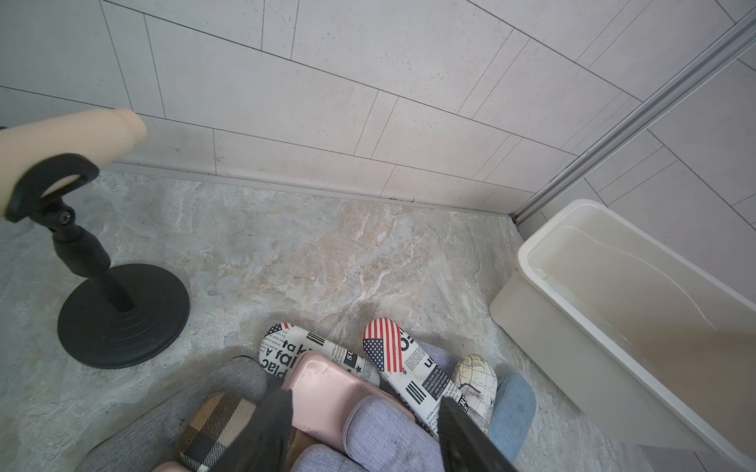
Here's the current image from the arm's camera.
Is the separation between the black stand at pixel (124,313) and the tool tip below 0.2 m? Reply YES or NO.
NO
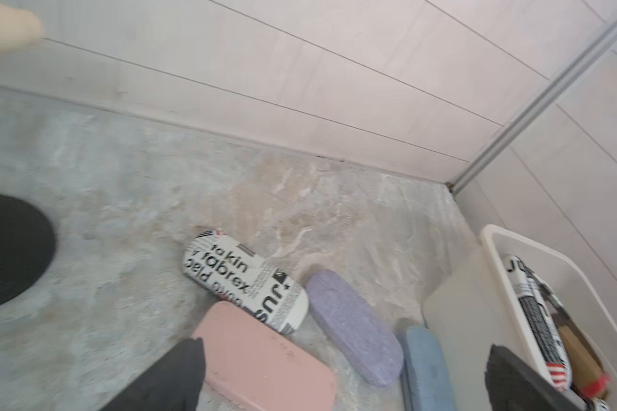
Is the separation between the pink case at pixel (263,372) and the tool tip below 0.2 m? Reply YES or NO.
NO
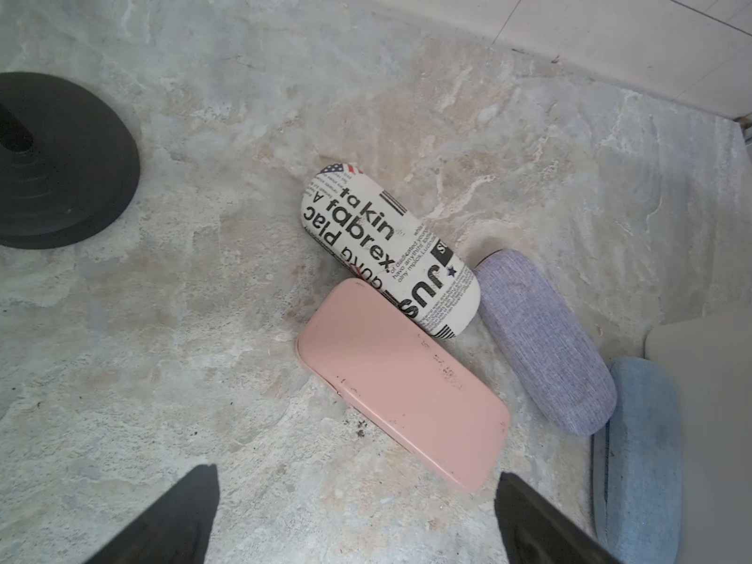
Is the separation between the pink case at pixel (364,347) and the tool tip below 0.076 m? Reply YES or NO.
NO
